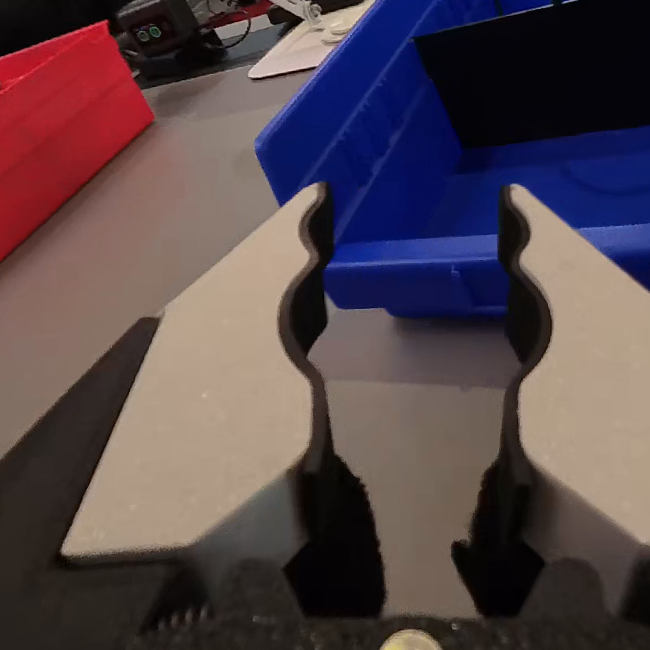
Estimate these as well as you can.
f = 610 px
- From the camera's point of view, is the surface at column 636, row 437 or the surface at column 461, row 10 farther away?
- As for the surface at column 461, row 10 and the surface at column 636, row 437, the farther away is the surface at column 461, row 10.
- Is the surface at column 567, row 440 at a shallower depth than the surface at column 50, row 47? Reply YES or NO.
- YES
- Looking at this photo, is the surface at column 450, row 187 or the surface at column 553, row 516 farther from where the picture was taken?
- Of the surface at column 450, row 187 and the surface at column 553, row 516, the more remote from the camera is the surface at column 450, row 187.
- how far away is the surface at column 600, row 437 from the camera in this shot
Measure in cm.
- Relative to the camera, the surface at column 600, row 437 sits at a depth of 7 cm.
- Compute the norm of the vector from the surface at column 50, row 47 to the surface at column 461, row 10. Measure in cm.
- A string stretched from the surface at column 50, row 47 to the surface at column 461, row 10 would measure 49 cm.
